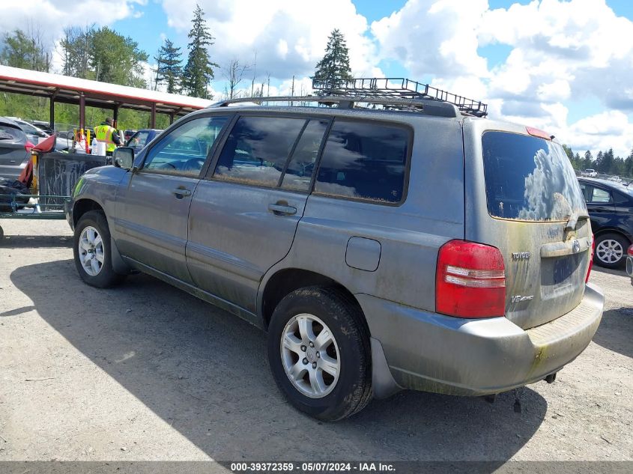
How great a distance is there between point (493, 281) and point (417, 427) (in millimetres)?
1183

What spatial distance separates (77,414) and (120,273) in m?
2.26

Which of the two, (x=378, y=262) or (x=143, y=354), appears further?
(x=143, y=354)

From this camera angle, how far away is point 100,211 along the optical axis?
5.15m

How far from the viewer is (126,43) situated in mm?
73938

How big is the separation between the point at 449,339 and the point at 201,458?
143 cm

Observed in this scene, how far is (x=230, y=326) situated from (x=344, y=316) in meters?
1.95

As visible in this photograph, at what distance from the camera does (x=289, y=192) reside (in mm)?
3314

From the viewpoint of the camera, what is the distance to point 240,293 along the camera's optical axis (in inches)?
142

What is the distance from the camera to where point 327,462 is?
270cm

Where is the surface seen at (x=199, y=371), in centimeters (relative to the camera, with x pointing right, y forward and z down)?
(-84, 363, 97)

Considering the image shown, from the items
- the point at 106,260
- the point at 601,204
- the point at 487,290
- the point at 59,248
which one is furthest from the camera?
the point at 601,204

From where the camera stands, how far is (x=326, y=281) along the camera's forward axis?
315 cm

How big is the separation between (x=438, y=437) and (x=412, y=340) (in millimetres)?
848

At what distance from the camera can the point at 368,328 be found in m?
2.82

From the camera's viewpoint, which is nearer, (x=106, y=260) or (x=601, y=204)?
(x=106, y=260)

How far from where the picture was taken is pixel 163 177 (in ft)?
14.3

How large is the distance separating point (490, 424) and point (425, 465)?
74cm

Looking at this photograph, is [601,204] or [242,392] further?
[601,204]

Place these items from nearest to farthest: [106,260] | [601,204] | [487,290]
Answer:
[487,290] → [106,260] → [601,204]

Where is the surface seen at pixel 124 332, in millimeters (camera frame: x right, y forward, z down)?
(-1594, 4195, 791)

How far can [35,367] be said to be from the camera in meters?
3.47

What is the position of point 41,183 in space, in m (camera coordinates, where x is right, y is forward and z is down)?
(-3.92, 7.20, -0.77)
